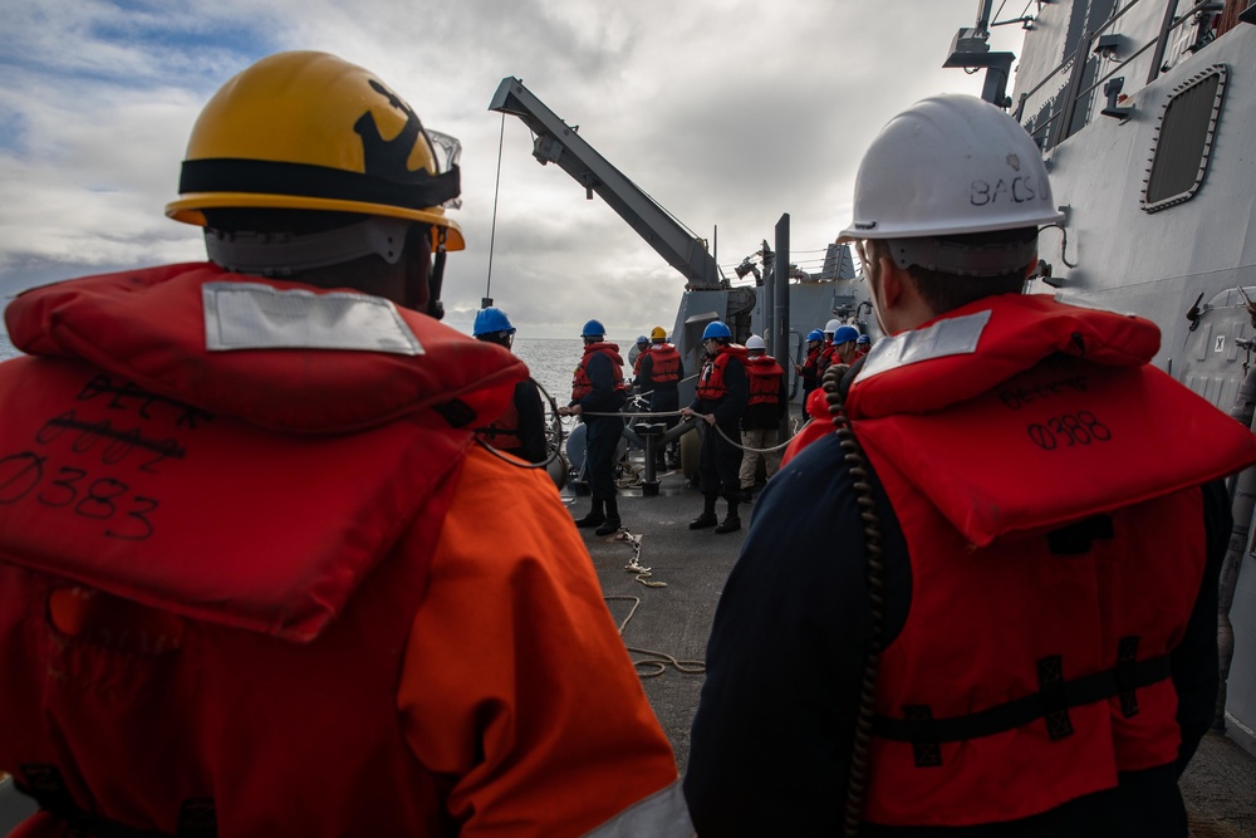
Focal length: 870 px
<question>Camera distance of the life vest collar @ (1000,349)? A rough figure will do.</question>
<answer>93 cm</answer>
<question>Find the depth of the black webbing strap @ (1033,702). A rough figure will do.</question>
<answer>96 cm</answer>
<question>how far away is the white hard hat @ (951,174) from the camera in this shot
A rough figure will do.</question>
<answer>112 cm</answer>
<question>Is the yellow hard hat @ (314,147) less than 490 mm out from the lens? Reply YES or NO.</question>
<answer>NO</answer>
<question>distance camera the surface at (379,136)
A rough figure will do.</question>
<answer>98 cm</answer>
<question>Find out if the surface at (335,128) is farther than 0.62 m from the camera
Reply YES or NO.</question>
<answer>YES</answer>
